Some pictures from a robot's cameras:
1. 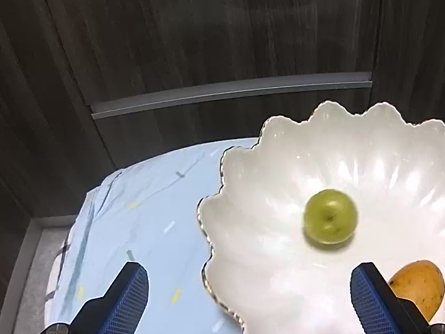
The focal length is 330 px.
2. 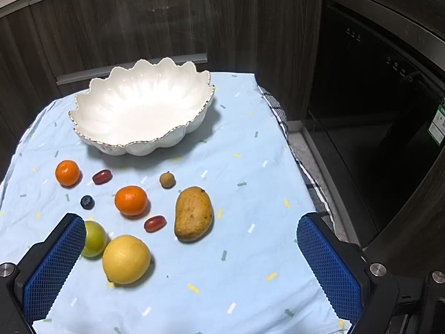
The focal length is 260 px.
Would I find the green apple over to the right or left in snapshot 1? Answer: right
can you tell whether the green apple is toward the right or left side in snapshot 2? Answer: left
